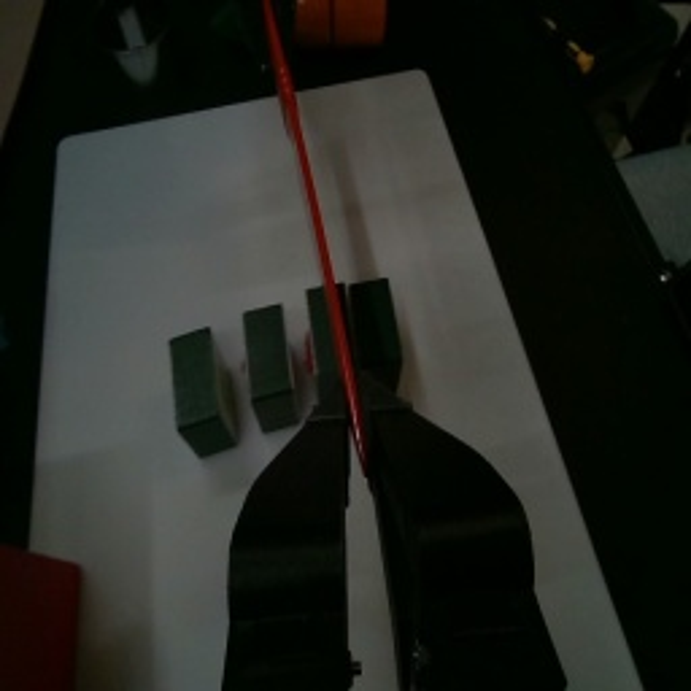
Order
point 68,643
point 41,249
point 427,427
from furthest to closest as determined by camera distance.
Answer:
point 41,249 → point 68,643 → point 427,427

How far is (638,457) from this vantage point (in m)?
0.20

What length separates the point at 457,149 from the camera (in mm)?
267

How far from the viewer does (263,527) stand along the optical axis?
2.85 inches

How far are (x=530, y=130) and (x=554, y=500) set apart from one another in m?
0.18

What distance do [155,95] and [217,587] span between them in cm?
24.8

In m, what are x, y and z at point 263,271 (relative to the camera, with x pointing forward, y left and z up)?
(0.237, 0.048, 0.032)

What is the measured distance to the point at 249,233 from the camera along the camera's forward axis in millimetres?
246

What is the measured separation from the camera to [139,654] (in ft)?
0.57

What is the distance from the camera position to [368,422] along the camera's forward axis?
0.12 m

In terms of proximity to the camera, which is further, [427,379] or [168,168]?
[168,168]

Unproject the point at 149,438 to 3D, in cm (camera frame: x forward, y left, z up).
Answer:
(20.5, 9.8, -3.4)

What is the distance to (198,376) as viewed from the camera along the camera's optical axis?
18.0 centimetres

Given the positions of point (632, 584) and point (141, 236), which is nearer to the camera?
point (632, 584)

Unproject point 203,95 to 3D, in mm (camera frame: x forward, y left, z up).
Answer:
(287, 100, 131)

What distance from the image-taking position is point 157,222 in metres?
0.25

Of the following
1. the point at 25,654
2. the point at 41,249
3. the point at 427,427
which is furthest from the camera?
the point at 41,249

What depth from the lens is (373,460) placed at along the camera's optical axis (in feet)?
0.38

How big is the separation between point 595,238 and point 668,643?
0.16m

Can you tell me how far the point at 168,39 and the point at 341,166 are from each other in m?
0.16

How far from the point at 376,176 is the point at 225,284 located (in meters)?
0.10

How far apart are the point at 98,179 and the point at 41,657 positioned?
206mm

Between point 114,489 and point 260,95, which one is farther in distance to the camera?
point 260,95
